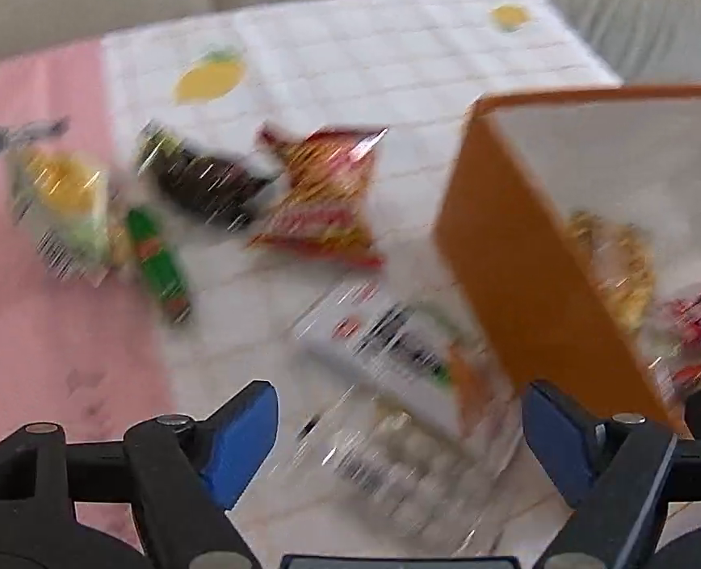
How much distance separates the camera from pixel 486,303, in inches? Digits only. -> 13.5
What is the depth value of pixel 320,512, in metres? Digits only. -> 0.291
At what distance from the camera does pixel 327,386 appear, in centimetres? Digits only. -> 33.2
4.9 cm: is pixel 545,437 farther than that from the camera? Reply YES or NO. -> YES.
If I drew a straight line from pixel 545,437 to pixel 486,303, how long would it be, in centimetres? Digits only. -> 22.7
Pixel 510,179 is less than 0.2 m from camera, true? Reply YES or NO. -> NO.
